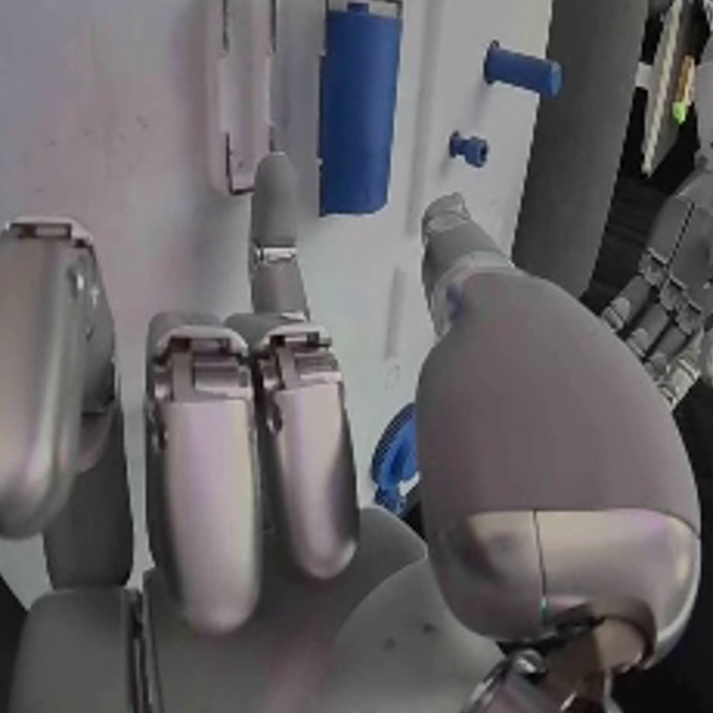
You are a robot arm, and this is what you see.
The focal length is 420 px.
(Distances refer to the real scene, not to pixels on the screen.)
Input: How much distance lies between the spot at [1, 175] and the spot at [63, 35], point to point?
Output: 3.6 centimetres
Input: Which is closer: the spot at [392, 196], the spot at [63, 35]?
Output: the spot at [63, 35]
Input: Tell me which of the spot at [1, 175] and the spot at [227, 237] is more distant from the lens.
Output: the spot at [227, 237]
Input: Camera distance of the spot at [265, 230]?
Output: 12.2 centimetres
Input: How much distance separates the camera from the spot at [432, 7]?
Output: 16.8 centimetres
